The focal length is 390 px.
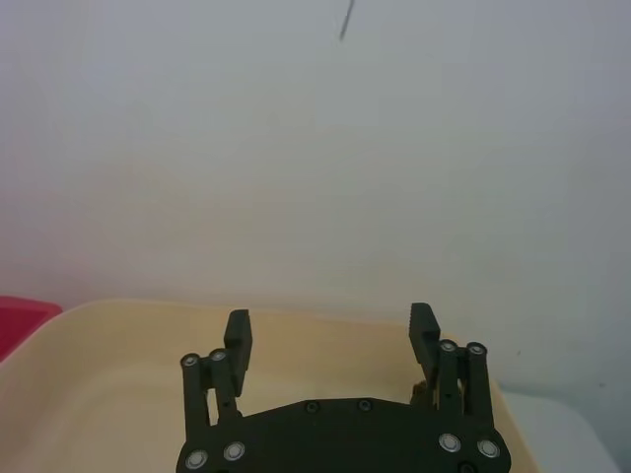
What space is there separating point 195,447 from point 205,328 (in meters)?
0.24

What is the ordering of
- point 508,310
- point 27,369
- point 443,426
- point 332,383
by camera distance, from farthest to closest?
point 508,310, point 332,383, point 27,369, point 443,426

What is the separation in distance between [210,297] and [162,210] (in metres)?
0.11

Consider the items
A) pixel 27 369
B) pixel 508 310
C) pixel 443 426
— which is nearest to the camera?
pixel 443 426

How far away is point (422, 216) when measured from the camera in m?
0.36

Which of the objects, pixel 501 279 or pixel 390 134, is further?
pixel 501 279

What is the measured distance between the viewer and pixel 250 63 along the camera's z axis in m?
0.32

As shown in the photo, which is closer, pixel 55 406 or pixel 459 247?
pixel 55 406

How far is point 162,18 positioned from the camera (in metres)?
0.30

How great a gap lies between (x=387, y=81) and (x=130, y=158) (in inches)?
9.53

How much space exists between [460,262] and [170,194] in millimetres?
293

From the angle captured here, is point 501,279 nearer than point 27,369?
No

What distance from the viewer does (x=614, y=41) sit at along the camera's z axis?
0.28 meters

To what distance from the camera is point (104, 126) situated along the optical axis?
13.64 inches

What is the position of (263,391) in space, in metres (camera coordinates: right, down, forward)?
(-0.046, 0.135, 0.335)

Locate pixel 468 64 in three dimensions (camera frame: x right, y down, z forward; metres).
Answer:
(0.117, -0.133, 0.298)

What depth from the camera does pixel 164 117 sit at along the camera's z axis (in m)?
0.34

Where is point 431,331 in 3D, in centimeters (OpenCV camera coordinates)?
(4.6, 3.8, 15.7)

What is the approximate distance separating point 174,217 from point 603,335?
0.46 m

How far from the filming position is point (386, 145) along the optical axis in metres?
0.34

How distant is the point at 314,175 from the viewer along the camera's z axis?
0.36m

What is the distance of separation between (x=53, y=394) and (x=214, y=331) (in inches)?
5.08

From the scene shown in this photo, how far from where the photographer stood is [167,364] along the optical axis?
0.34m
